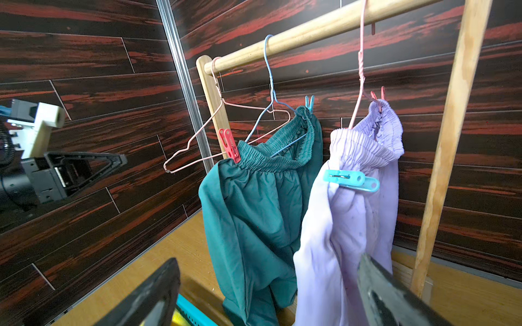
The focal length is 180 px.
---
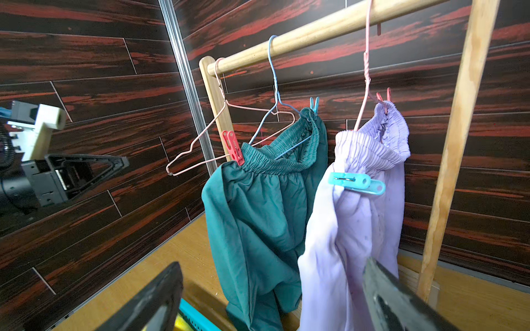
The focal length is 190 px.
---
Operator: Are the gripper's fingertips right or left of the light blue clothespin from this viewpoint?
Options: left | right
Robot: left
